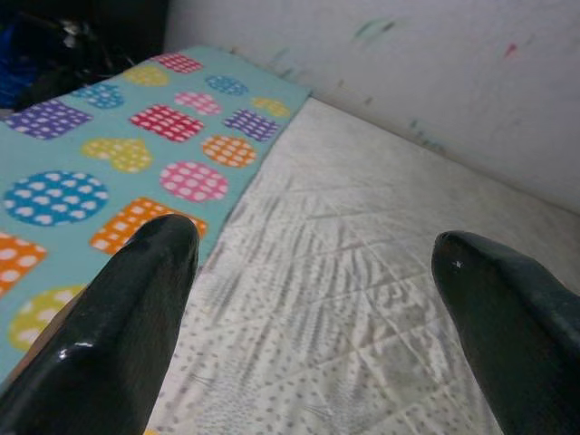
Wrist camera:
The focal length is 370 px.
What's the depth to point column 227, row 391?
about 17.1 inches
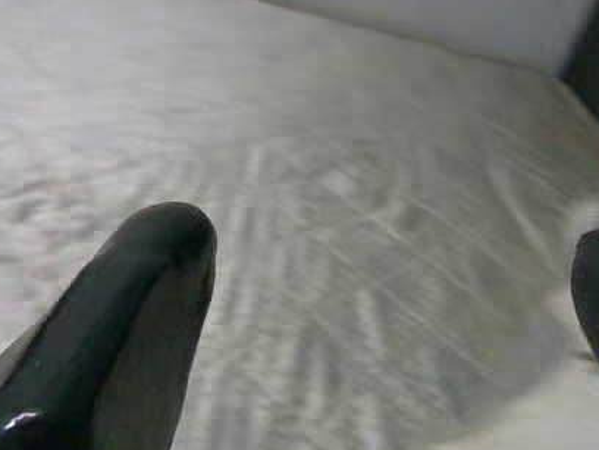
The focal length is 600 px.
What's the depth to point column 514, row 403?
about 17.3 inches
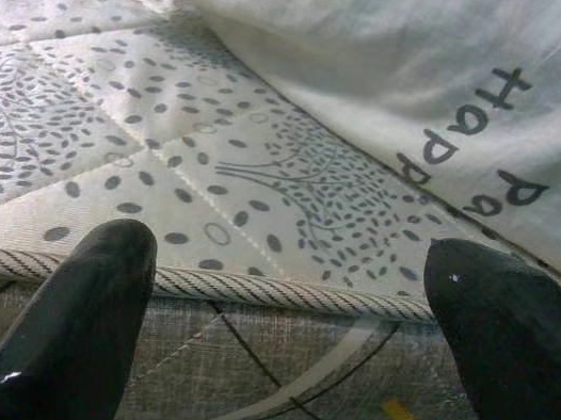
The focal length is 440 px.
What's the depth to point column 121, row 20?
about 10.8 inches
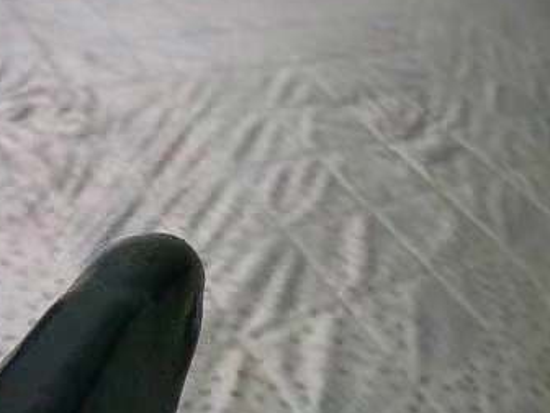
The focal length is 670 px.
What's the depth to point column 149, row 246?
about 3.8 inches
